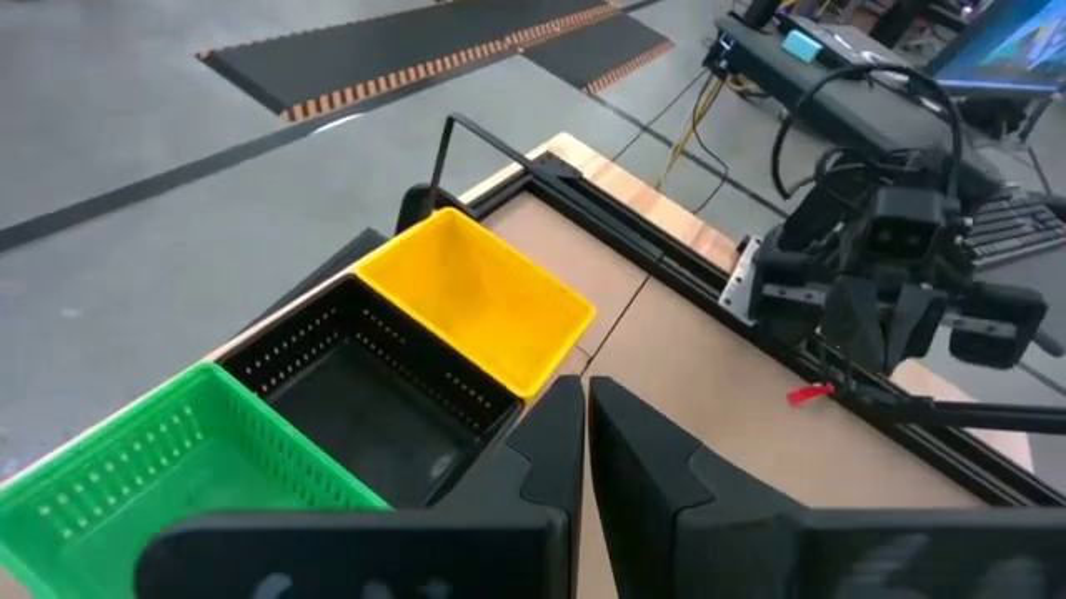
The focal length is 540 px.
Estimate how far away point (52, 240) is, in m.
1.315
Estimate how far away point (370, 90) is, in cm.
218.5
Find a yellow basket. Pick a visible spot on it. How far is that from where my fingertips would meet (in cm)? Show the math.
Where the fingertips would meet: pixel (587, 399), depth ≈ 11.0 cm
Yellow basket: pixel (493, 305), depth ≈ 50.1 cm
Ahead = object depth - fingertip depth = 50.1 - 11.0 = 39.1 cm
Right of the fingertips ≈ -5.1 cm
Down from the fingertips ≈ -1.9 cm
Total distance = √(ahead² + right² + down²) = √(39.1² + (-5.1)² + (-1.9)²) = 39.5 cm
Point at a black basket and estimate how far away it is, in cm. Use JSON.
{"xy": [378, 391], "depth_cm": 41.4}
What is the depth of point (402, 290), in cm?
46.7
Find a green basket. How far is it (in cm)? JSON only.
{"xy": [197, 455], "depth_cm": 33.9}
